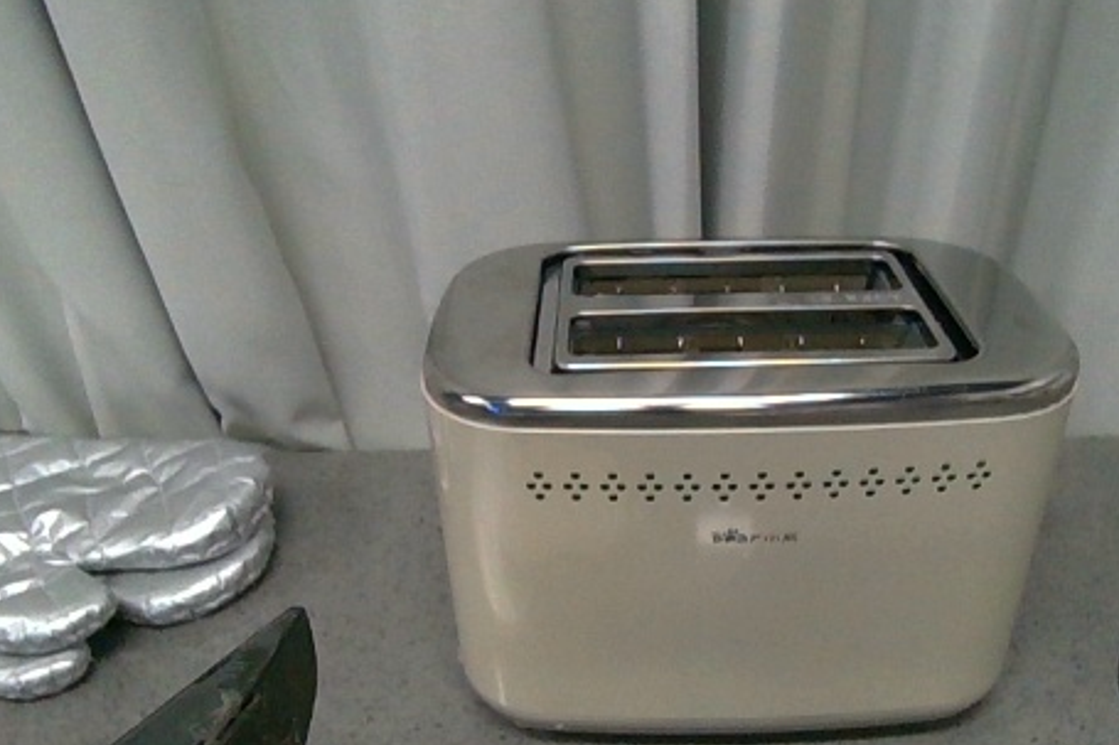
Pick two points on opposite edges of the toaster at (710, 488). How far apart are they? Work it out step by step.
Physical size ≈ 23.3 cm
Edge pixels: (438, 488), (1048, 488)
Apparent size = 1048 - 438 = 610 px
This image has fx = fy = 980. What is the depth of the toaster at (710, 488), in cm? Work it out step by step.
Depth = focal length × physical size / apparent size = 980 × 23.3 / 610 = 37.4 cm
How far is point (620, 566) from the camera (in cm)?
37.4
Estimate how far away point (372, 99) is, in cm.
53.5
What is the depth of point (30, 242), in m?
0.56
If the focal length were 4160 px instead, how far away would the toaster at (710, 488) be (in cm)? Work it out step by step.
Depth = focal length × physical size / apparent size = 4160 × 23.3 / 610 = 158.9 cm
